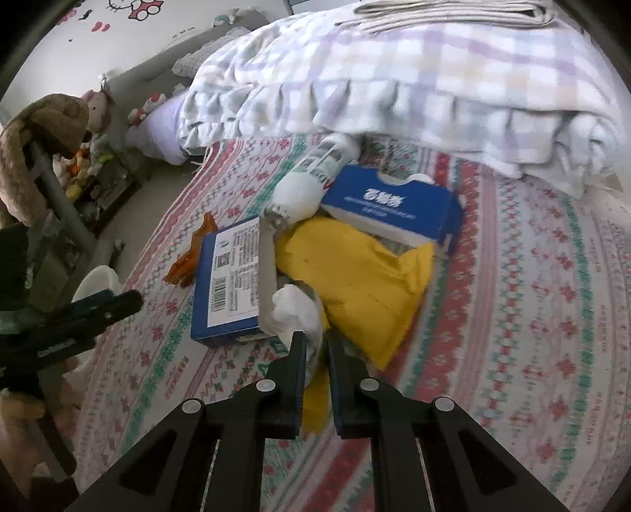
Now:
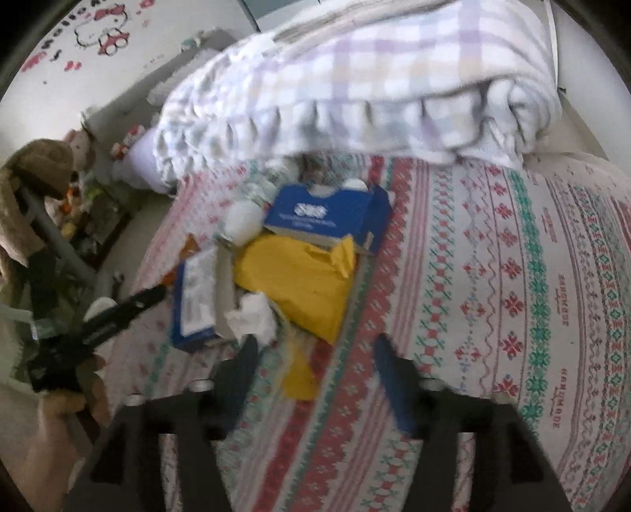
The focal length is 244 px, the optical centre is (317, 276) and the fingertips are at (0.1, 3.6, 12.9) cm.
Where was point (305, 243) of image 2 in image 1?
[368, 235]
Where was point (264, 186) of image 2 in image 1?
[327, 161]
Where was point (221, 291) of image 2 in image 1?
[264, 276]
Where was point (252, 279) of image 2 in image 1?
[301, 267]
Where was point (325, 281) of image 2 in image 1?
[393, 282]
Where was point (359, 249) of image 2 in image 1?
[436, 250]
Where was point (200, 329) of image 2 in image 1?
[235, 319]
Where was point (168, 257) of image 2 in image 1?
[186, 228]
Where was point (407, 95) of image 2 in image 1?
[500, 102]
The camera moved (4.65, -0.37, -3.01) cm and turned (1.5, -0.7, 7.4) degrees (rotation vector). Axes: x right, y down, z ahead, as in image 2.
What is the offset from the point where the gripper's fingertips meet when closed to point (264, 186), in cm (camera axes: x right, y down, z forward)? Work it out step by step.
Same point in image 1: (327, 161)
Lens distortion: small
With the camera's turn undone = (327, 161) rotated by (-1.5, 0.7, -7.4) degrees = (316, 168)
Shift in x = 316 − 264 = 52 px
Pixels from centre = 316 − 317 = -1 px
Depth = (focal length × move right − pixels from centre × move ahead) ÷ shift = (244 × 4.65 − (-1) × (-3.01)) ÷ 52 = (1134.6 − 3.01) ÷ 52 = 1131.59 ÷ 52 = 21.8 cm
Right of the camera ≈ -5.1 cm
Down from the camera ≈ -8.6 cm
Offset = (right, down, depth) − fingertips = (-5.1, -8.6, 21.8) − (0.1, 3.6, 12.9) = (-5.2, -12.2, 8.9) cm
Between the fingers? no
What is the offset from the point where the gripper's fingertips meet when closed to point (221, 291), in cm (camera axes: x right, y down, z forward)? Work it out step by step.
Same point in image 1: (264, 276)
Lens distortion: too large to triangulate
Depth by eye ≈ 18.3 cm
Right of the camera ≈ -7.6 cm
Down from the camera ≈ 1.2 cm
Offset = (right, down, depth) − fingertips = (-7.6, 1.2, 18.3) − (0.1, 3.6, 12.9) = (-7.7, -2.4, 5.4) cm
Between the fingers? no
